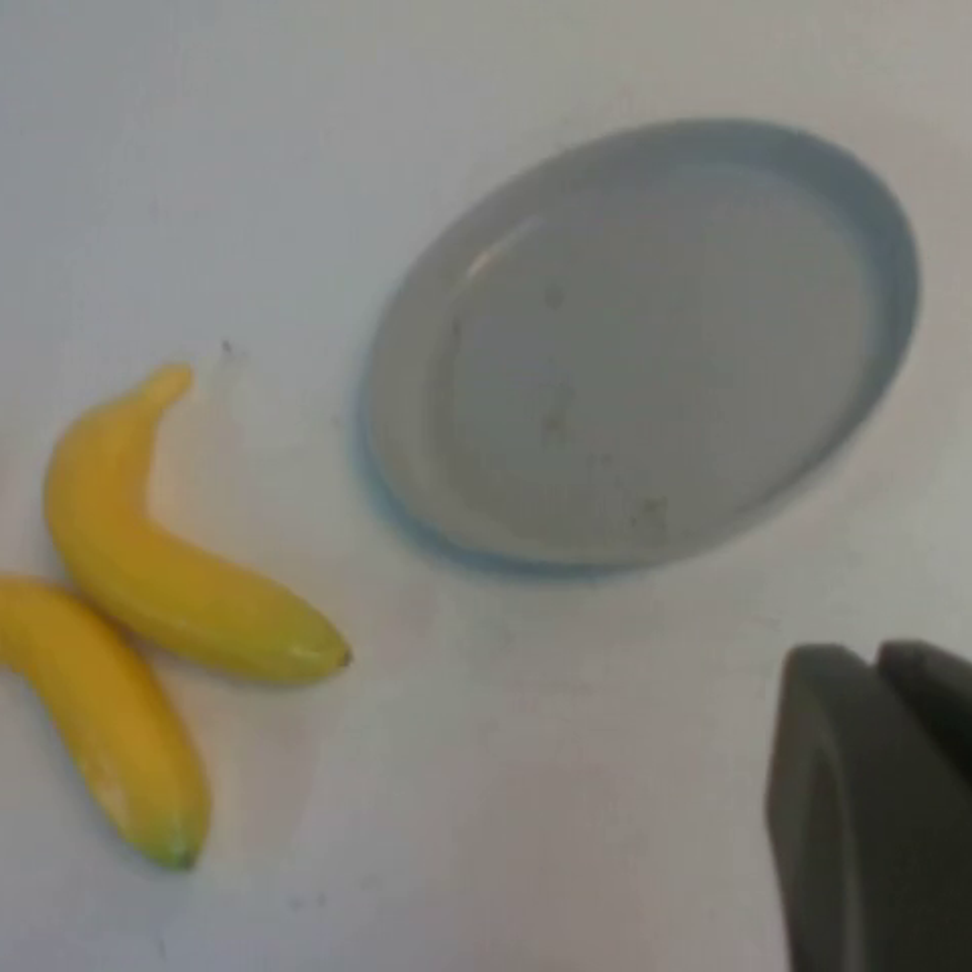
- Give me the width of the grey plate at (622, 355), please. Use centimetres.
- Around 19.9 cm
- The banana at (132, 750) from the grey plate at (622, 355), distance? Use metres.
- Around 0.222 m
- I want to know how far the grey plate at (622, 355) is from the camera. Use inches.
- Around 17.7 in
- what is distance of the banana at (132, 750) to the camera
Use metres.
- Around 0.407 m
